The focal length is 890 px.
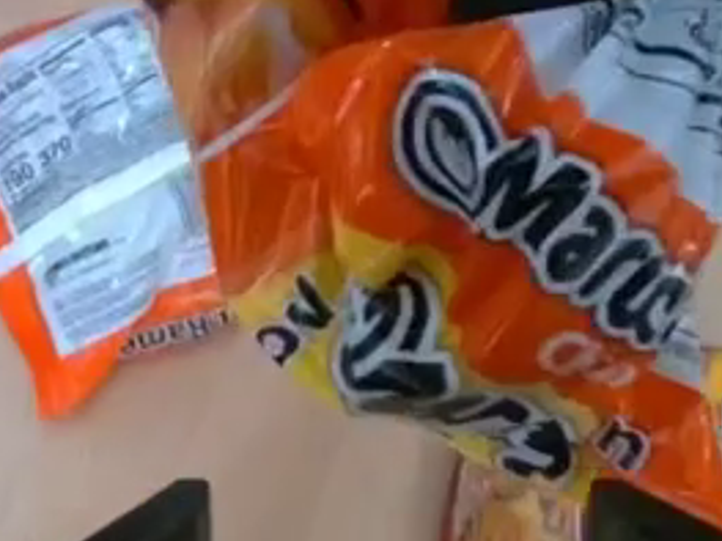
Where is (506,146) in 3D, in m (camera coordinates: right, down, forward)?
(0.013, -0.011, 0.085)

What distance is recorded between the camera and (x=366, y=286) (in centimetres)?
9.4

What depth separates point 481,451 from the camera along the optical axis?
0.360 feet

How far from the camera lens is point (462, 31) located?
85 mm

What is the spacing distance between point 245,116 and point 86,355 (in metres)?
0.198

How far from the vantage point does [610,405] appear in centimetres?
10.8

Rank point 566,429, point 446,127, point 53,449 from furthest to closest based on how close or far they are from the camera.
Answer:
point 53,449
point 566,429
point 446,127

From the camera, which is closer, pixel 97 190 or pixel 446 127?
pixel 446 127

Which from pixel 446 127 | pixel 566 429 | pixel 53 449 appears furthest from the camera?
pixel 53 449

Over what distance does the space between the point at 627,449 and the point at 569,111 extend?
0.054 meters

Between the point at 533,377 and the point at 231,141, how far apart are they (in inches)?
1.67

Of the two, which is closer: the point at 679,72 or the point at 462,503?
the point at 679,72

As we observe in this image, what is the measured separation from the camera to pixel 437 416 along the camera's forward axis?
10.2 centimetres

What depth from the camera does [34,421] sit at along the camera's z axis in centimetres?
28.2

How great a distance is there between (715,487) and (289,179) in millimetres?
75

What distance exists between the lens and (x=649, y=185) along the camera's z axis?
0.286 feet

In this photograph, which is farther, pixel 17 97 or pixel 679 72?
pixel 17 97

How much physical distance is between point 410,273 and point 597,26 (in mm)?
29

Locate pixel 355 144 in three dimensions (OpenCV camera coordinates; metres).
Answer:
(-0.001, -0.012, 0.089)

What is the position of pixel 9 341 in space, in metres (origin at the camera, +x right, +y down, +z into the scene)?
(-0.116, 0.023, 0.287)

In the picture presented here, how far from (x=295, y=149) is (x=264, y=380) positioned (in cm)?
21.6

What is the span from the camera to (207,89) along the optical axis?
0.342ft

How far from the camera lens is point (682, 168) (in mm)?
90
